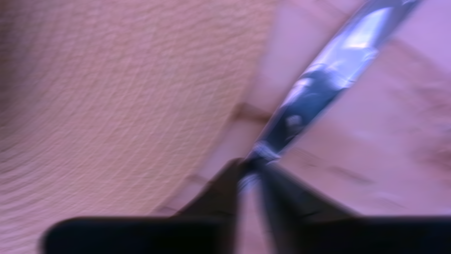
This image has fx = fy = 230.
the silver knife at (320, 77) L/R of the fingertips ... right
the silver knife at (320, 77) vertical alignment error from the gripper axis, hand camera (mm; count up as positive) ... 41
